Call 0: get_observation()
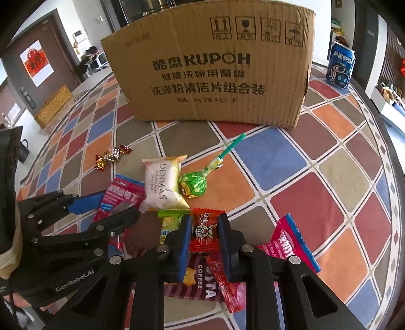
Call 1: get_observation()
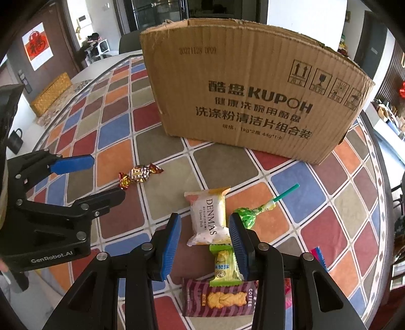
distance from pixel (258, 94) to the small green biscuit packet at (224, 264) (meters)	0.159
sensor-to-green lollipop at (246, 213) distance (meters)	0.142
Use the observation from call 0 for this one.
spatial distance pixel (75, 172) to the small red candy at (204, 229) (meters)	0.252
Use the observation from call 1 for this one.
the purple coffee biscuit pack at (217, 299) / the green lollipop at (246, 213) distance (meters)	0.091
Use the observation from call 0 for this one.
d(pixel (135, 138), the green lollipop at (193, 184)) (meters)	0.138
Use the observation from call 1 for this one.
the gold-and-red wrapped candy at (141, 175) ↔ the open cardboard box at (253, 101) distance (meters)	0.148
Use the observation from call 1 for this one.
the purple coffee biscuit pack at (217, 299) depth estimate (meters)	0.113
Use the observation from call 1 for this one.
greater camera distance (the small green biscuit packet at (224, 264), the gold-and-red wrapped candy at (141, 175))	gold-and-red wrapped candy
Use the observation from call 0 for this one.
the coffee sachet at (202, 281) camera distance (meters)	0.099
